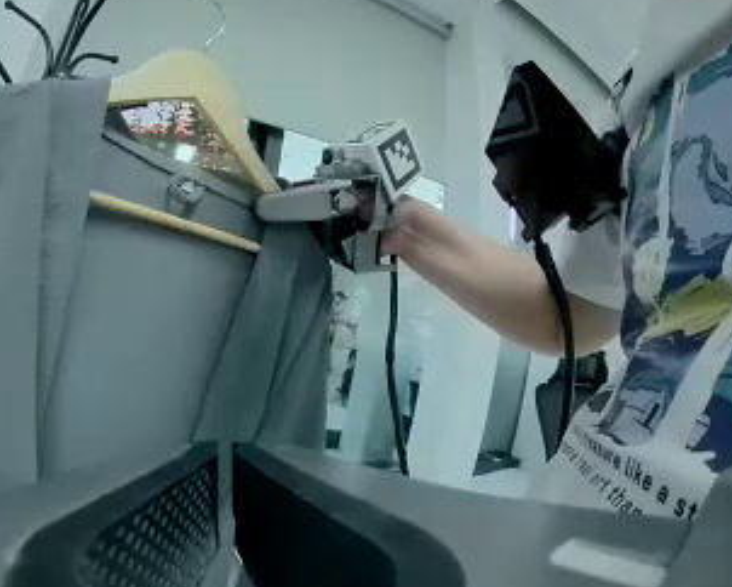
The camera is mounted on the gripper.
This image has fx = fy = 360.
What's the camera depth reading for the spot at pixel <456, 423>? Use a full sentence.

The z-distance from the camera to the spot at pixel <456, 423> is 1.44m.

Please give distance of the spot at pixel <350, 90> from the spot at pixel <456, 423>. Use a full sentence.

distance from the spot at pixel <350, 90> to the spot at pixel <456, 423> is roughly 1.31m

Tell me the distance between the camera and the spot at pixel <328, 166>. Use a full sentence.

The distance between the lens and the spot at pixel <328, 166> is 0.41m.

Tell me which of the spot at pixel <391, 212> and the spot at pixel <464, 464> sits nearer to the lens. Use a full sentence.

Out of the spot at pixel <391, 212> and the spot at pixel <464, 464>, closest to the camera is the spot at pixel <391, 212>.

